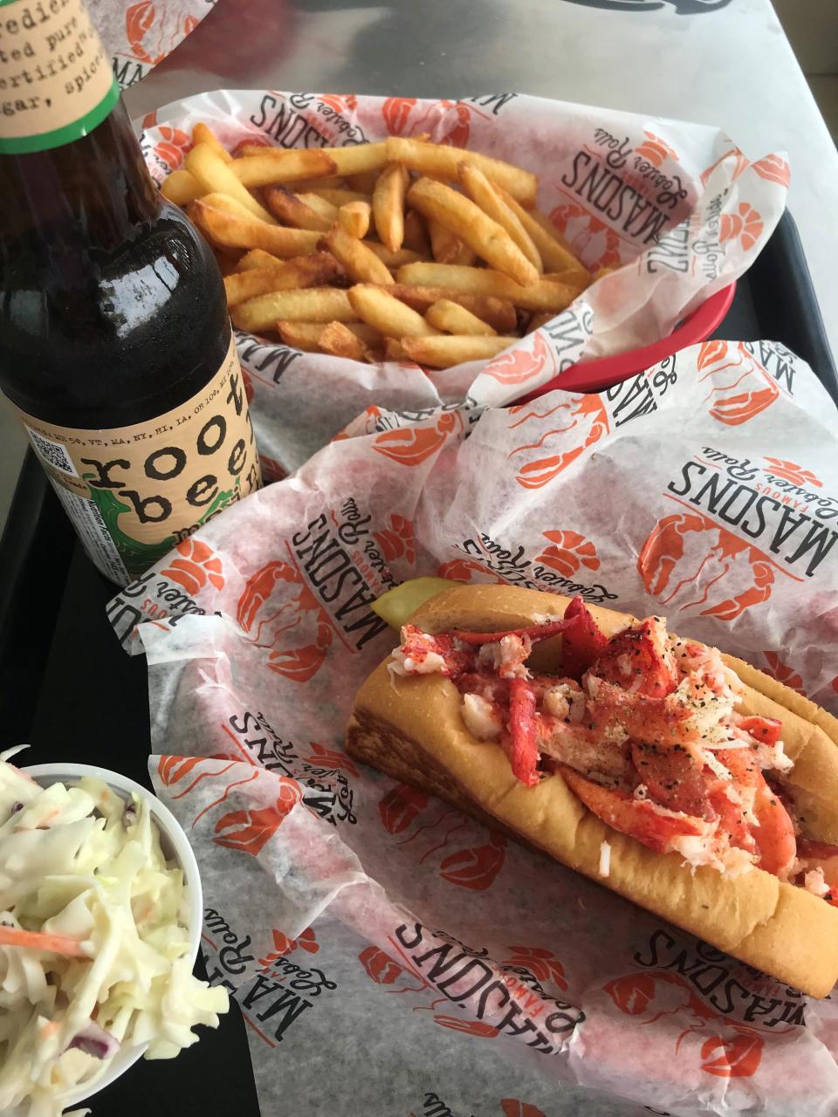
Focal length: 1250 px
Tell me how far it is between the red plastic basket at (645, 354) and the pickle slice at (408, 599). Answer in a sentence. Measured point to point, the red plastic basket at (645, 354) and the pickle slice at (408, 599) are 123mm apart.
I need to know which is nearer the camera, the spot at pixel (20, 693) or the paper food wrapper at (585, 192). Answer in a sentence. Comparing how far the spot at pixel (20, 693) and the paper food wrapper at (585, 192) are from the camera, the nearer is the spot at pixel (20, 693).
What's the depth of the red plastic basket at (645, 354) in this frame? Answer in a sentence. The photo places the red plastic basket at (645, 354) at a depth of 451mm.
distance from camera to the spot at pixel (66, 585)? Answer in a sentence. The depth at the spot at pixel (66, 585) is 457mm.
How far is the paper food wrapper at (585, 192) from the white paper cup at (171, 853)? Answer in a sentence. A string stretched from the paper food wrapper at (585, 192) to the white paper cup at (171, 853) would measure 336mm.
How far would I have to move to get from the spot at pixel (621, 589) to the spot at pixel (66, 585) in a straight line? Answer in a sentence. Measured in 3D, the distance from the spot at pixel (621, 589) to the spot at pixel (66, 585) is 200mm.
Measure the straight-line distance from the spot at pixel (20, 693) to the spot at pixel (17, 541). Answer in a sentence. The 3D distance between the spot at pixel (20, 693) and the spot at pixel (17, 541) comes to 57mm.
What's the camera's distance to the pickle slice at (408, 599)? Answer in a sentence. The pickle slice at (408, 599) appears at a camera distance of 438mm.
